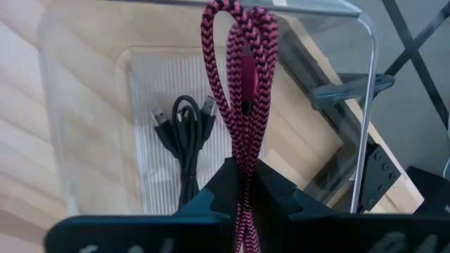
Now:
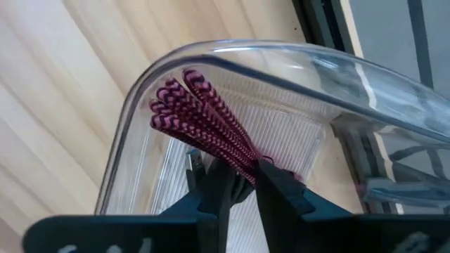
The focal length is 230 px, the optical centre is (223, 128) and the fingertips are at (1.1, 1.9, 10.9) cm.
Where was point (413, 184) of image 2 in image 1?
[355, 81]
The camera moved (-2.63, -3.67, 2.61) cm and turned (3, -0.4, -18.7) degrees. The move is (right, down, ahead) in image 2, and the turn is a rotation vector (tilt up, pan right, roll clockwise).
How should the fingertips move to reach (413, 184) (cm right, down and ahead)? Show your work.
In image 1: (355, 81)
Lens distortion: small
Corrected for the turn = (355, 81) rotated by (-3, 0.4, 18.7) degrees = (363, 138)
Parallax in x = 363 - 413 = -50 px
Pixels from centre = 363 - 223 = 140 px
Depth = (focal length · move right - pixels from centre · move ahead) / parallax = (230 · (-2.63) - 140 · 2.61) / (-50) = (-604.9 - 365.4) / (-50) = -970.3 / (-50) = 19.4 cm
Right of the camera ≈ 16.3 cm
Down from the camera ≈ 4.8 cm
From the fingertips = (right, down, depth) - fingertips = (16.3, 4.8, 19.4) - (1.1, 1.9, 10.9) = (15.2, 2.9, 8.5) cm
Between the fingers? no
